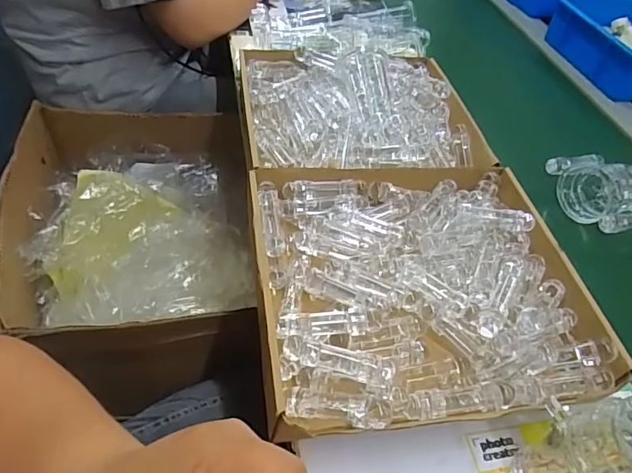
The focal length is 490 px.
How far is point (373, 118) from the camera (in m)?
0.626
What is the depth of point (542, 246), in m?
0.462
